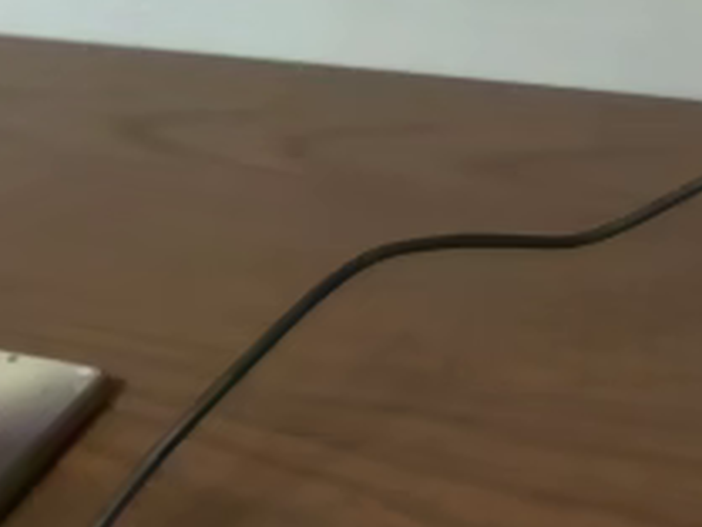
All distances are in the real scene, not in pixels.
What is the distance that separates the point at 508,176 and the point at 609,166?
0.050 metres

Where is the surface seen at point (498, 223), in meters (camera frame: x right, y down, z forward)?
(0.066, -0.018, 0.473)

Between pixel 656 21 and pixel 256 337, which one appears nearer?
pixel 256 337

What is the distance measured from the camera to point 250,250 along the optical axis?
1.540ft

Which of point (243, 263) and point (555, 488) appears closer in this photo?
point (555, 488)

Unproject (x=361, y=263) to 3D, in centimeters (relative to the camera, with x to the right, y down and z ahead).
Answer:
(0.6, 0.0, 44.9)

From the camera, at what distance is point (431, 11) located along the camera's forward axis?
0.599m

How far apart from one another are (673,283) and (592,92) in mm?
191

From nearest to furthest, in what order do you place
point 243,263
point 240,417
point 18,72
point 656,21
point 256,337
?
1. point 240,417
2. point 256,337
3. point 243,263
4. point 656,21
5. point 18,72

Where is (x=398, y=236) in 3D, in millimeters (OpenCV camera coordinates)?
(22, -12, 470)

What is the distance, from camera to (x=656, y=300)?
1.371ft

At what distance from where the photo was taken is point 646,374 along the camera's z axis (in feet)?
1.248

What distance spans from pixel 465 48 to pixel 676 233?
19.6 centimetres

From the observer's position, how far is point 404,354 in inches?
15.76

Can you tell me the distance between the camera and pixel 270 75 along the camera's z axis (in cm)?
62.5

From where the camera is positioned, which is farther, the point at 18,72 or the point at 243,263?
the point at 18,72

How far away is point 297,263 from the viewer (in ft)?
1.498

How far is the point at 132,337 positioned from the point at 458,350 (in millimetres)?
121

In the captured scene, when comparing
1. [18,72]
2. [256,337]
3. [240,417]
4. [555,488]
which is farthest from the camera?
[18,72]

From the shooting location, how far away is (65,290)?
45.1cm

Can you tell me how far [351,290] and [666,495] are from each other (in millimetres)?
156

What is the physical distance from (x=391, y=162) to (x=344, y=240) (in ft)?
0.241

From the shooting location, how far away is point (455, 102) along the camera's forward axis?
1.908ft
